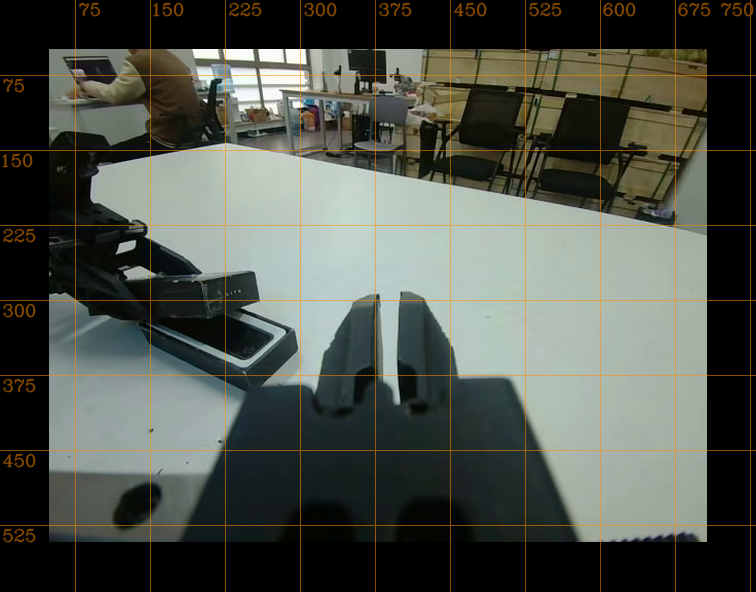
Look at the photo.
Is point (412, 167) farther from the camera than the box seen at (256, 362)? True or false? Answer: True
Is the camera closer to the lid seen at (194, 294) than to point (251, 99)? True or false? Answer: True
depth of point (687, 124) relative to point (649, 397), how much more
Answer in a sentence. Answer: Point (687, 124) is farther by 1.67 metres.
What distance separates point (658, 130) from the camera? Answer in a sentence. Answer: Its depth is about 1.99 metres.
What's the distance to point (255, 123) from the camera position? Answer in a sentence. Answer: It's about 3.83 metres away.
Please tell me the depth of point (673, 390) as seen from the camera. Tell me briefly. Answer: Approximately 0.23 metres.
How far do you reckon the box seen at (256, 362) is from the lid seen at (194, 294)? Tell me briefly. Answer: roughly 0.06 metres
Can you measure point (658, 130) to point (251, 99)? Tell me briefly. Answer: Close to 4.45 metres.
